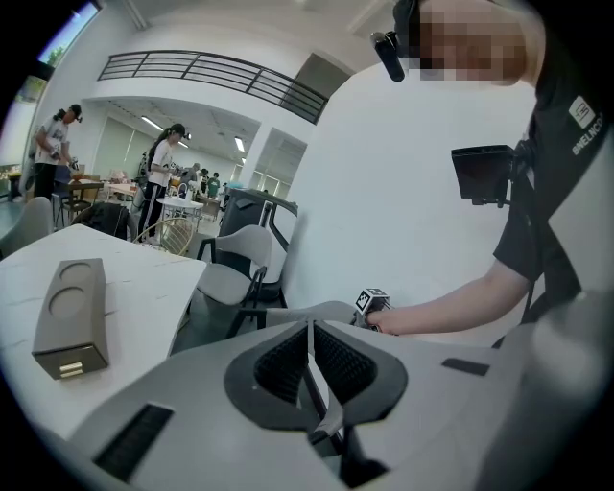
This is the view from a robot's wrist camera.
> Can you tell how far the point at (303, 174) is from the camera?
Looks like 2.17 m.
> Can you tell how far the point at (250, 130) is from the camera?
Looks like 2.85 m.
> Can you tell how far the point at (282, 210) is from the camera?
Looks like 1.30 m.
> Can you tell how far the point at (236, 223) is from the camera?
Looks like 1.17 m.
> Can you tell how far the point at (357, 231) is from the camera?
Looks like 0.83 m.
